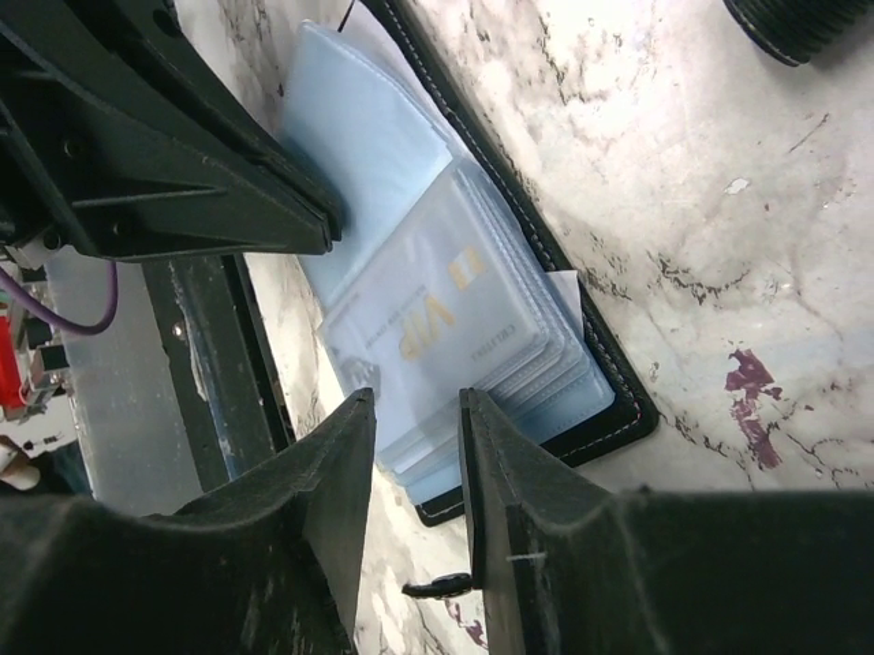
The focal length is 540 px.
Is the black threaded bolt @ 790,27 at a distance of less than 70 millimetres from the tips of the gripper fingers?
No

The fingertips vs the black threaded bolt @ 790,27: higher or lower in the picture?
Lower

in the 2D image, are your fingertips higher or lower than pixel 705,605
Higher

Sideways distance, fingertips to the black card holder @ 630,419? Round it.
5 centimetres to the right

